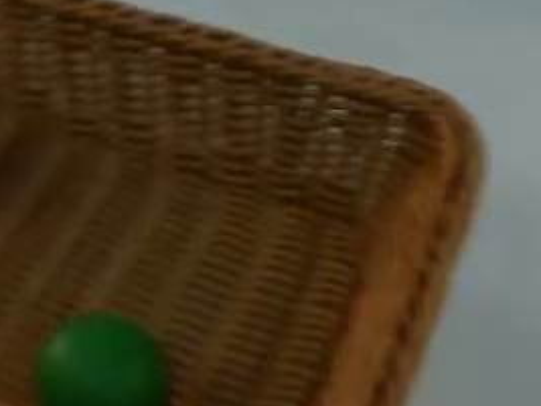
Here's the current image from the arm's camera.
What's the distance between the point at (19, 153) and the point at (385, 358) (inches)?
8 inches
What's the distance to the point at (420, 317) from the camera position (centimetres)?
41 centimetres
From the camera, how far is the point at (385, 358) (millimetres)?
394 millimetres
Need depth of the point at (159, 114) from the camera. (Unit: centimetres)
49 centimetres
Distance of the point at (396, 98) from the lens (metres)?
0.45 metres
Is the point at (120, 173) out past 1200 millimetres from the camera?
no
